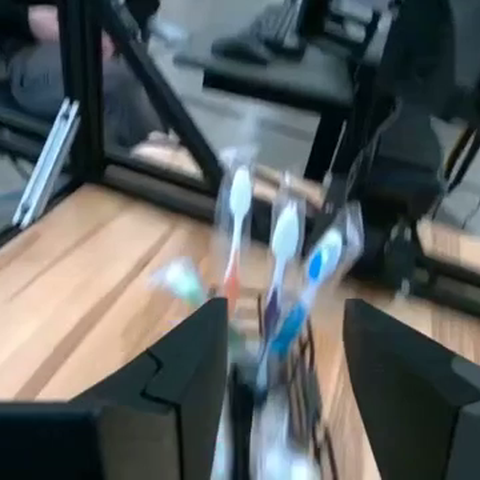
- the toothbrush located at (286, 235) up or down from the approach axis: down
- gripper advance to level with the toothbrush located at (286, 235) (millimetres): 128
